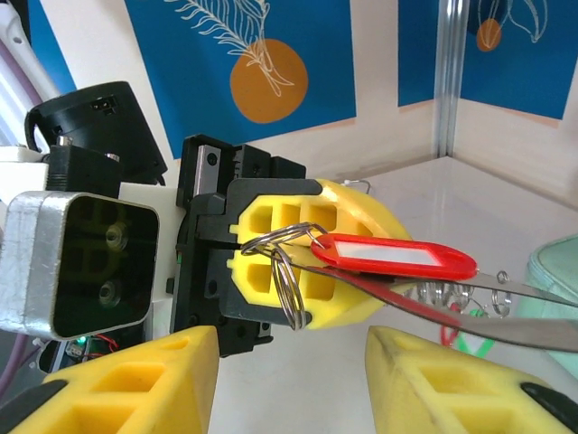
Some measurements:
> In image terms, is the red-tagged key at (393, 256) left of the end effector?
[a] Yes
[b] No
[b]
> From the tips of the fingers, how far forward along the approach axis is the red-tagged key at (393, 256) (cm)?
1.4 cm
